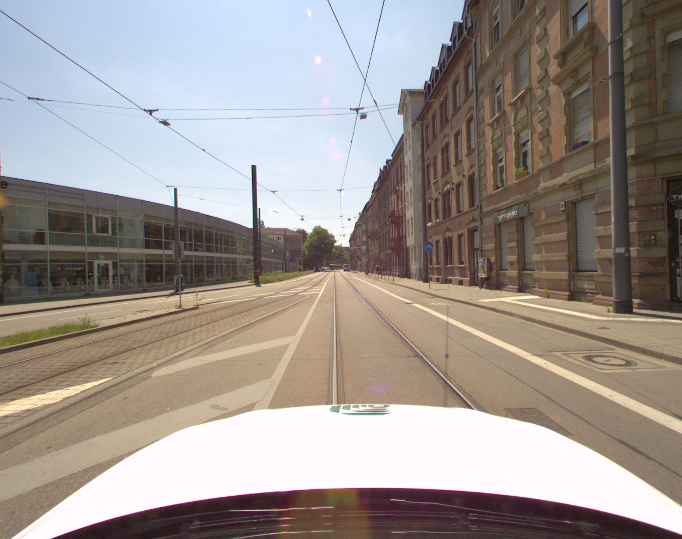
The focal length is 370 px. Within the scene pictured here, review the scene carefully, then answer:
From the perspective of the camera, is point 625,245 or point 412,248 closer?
point 625,245

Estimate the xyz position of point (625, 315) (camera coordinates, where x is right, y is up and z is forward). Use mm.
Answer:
(6843, -1086, 8536)

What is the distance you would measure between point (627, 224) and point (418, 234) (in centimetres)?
2513

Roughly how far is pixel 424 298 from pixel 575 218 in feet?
23.6

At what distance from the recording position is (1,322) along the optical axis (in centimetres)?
1431

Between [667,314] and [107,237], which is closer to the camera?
[667,314]

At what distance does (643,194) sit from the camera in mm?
9230

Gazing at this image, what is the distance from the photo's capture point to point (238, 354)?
6.57 metres

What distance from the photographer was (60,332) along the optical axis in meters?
9.29

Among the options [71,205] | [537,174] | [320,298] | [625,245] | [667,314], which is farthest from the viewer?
[71,205]

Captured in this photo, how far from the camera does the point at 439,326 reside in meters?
9.03

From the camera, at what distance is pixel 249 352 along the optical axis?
664 cm

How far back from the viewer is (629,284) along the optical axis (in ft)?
31.8

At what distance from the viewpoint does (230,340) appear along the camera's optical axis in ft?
25.9

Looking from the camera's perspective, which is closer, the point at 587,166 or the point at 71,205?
the point at 587,166

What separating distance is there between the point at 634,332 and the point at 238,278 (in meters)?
42.9

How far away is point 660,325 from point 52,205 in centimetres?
3159

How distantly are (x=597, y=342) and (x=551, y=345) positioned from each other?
1.01m

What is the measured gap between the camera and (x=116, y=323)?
10.6 meters

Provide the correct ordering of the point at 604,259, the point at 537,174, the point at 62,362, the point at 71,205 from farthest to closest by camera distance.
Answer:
the point at 71,205
the point at 537,174
the point at 604,259
the point at 62,362

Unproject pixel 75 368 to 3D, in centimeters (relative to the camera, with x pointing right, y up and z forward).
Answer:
(-414, -153, 595)

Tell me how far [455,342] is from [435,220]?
22952mm

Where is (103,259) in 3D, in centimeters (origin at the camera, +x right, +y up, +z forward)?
(-1690, 70, 2703)
